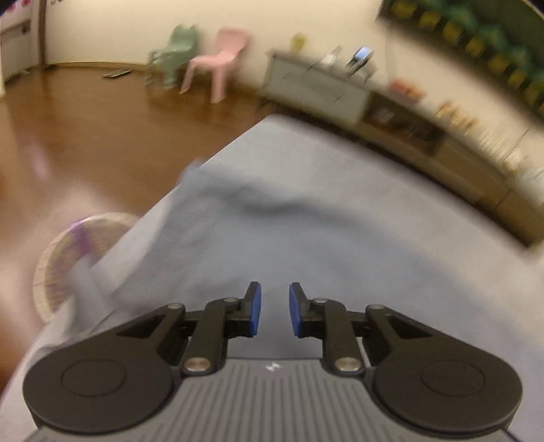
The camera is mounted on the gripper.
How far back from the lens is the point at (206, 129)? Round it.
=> The depth is 52 in.
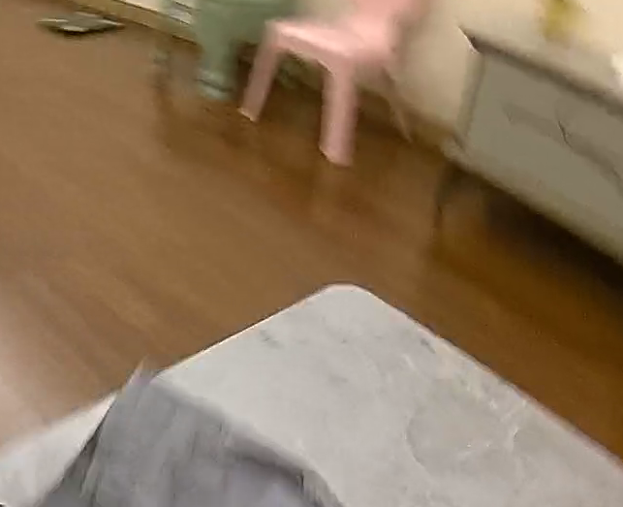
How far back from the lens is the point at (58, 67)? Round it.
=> The depth is 89 in.
